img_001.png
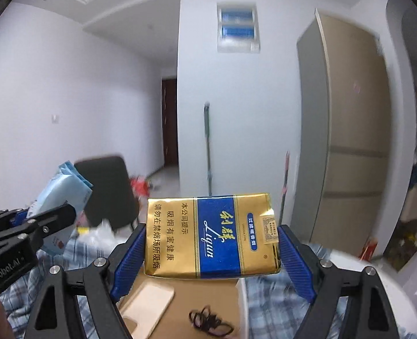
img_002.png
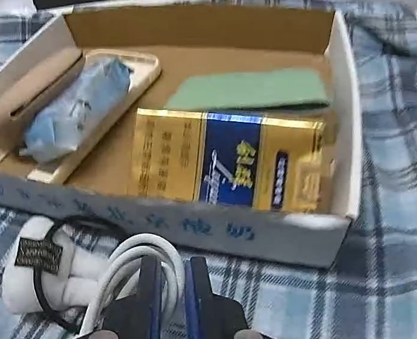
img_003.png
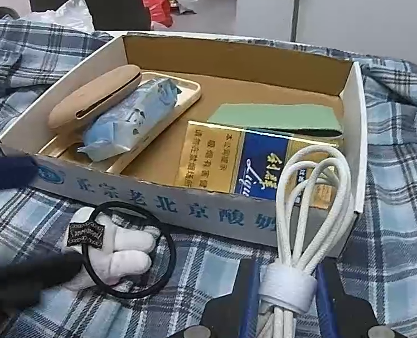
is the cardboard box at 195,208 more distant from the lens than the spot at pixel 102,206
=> no
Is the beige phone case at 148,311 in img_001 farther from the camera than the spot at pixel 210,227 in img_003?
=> yes
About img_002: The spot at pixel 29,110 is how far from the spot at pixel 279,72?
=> 0.5 feet
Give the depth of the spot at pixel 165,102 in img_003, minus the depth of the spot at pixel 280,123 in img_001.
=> -3.2 feet
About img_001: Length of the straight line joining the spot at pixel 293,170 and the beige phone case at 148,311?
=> 4.4 feet
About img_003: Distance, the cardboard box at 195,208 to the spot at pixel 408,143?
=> 0.6 feet
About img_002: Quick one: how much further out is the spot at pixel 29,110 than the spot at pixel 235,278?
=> 0.1 feet
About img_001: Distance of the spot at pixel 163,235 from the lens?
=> 0.3 feet
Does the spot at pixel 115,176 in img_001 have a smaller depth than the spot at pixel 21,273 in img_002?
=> no
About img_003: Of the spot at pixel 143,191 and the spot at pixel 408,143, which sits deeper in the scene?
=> the spot at pixel 408,143
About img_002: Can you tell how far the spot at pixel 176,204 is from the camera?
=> 0.5 feet
